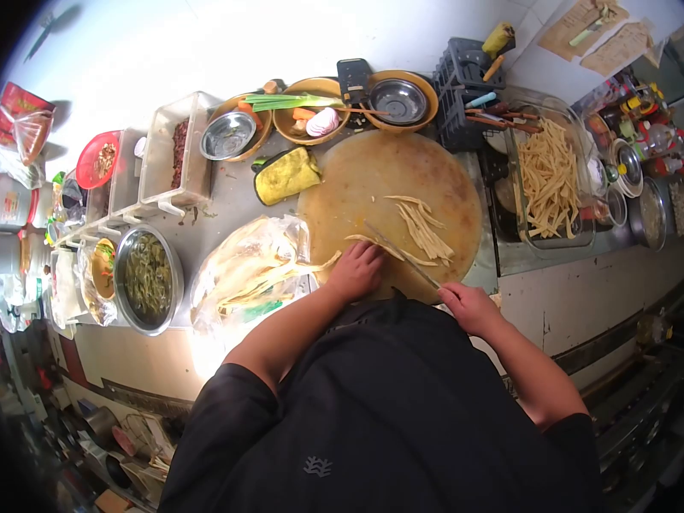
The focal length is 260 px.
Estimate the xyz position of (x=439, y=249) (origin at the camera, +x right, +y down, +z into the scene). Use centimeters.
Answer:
(21.6, -1.7, 56.0)

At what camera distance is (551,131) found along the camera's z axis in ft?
1.420

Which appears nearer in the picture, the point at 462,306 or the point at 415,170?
the point at 462,306

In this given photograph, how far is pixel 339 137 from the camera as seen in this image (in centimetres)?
60.7

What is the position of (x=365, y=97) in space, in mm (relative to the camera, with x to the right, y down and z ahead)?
(46, -368, 526)

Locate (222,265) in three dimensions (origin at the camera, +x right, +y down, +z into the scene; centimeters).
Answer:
(-26.8, 2.0, 54.3)

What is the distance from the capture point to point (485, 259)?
1.905 ft

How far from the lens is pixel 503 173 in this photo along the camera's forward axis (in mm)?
468

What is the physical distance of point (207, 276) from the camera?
0.559 metres

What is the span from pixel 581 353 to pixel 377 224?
203.2 cm

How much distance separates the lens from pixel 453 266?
56.2 centimetres

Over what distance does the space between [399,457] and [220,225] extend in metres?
0.632

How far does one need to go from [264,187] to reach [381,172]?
27.3 cm

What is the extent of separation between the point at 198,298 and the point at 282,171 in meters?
0.369

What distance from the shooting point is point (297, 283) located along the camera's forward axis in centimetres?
60.3

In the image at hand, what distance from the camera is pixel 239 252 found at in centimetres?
51.0

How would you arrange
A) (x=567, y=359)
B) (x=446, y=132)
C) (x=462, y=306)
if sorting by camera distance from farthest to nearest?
(x=567, y=359)
(x=446, y=132)
(x=462, y=306)

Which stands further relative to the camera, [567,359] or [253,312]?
[567,359]

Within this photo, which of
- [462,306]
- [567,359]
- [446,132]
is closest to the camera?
[462,306]

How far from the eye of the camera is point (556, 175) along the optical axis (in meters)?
0.393

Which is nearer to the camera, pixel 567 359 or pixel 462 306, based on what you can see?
pixel 462 306

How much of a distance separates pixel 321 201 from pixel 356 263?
6.80 inches

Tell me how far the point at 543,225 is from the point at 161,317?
96.8 cm
